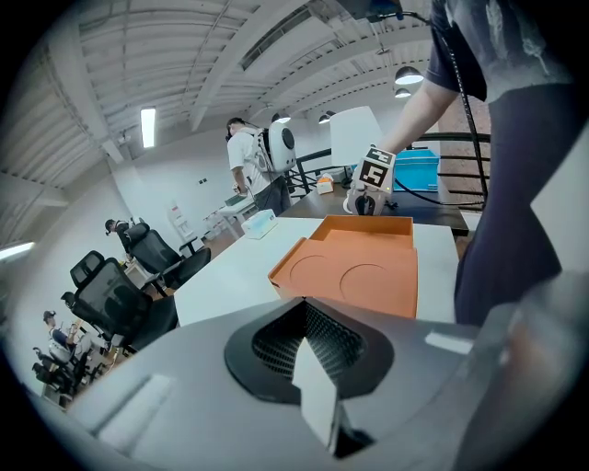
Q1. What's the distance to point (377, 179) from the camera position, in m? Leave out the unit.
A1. 0.25

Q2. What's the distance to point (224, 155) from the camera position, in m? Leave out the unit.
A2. 2.87

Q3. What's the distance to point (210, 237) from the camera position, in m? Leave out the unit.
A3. 2.71

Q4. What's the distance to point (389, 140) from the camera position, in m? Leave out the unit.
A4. 0.28

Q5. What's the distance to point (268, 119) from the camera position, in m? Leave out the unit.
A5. 3.37

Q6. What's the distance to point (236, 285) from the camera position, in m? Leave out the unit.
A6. 0.39

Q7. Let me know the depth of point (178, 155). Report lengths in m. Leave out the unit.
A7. 2.16

